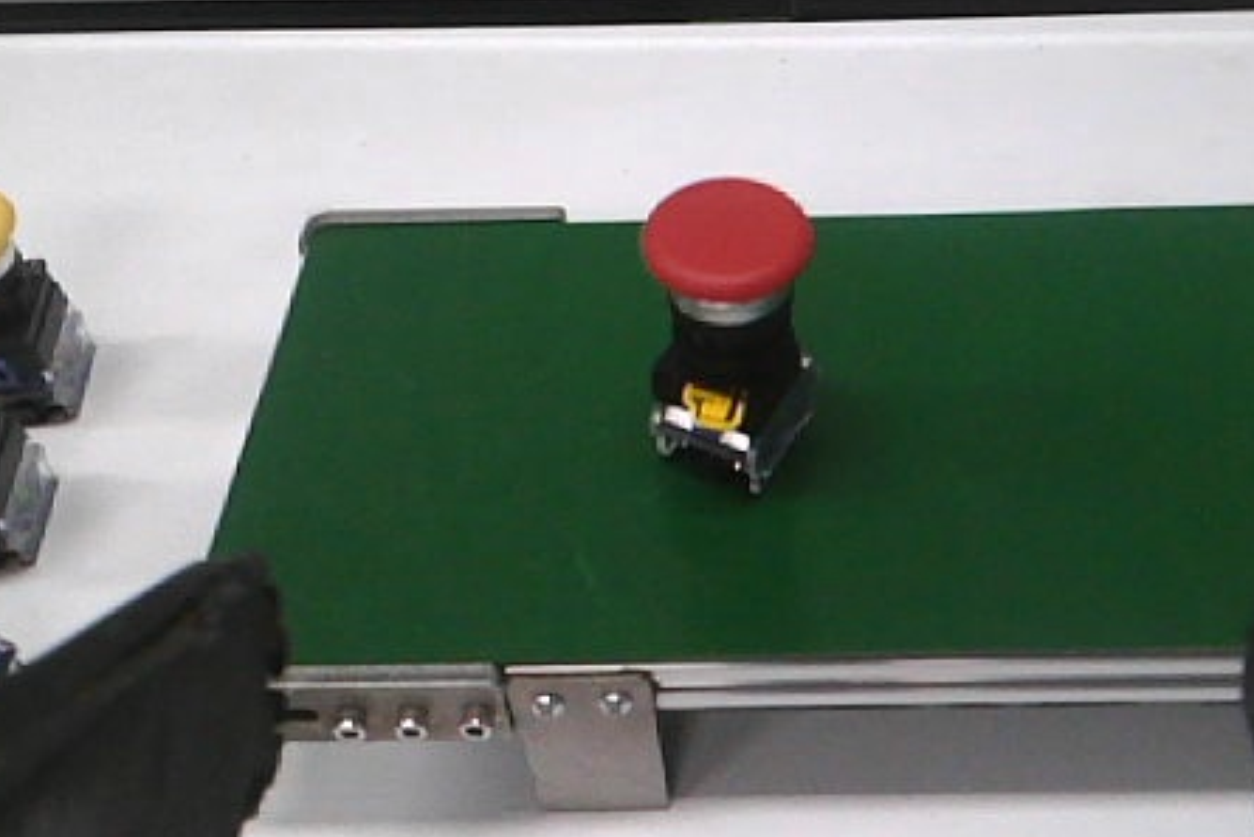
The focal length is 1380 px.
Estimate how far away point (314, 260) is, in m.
0.407
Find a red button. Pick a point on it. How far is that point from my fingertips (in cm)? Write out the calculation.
Where the fingertips would meet: at (769, 732), depth: about 11.6 cm
Red button: at (731, 240), depth: about 32.0 cm
Ahead = object depth - fingertip depth = 32.0 - 11.6 = 20.4 cm
Right of the fingertips: about -1.0 cm
Down from the fingertips: about -5.5 cm
Straight-line distance = sqrt(ahead^2 + right^2 + down^2) = sqrt(20.4^2 + (-1.0)^2 + (-5.5)^2) = 21.2 cm
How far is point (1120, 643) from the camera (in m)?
0.316
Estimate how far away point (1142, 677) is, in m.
0.318
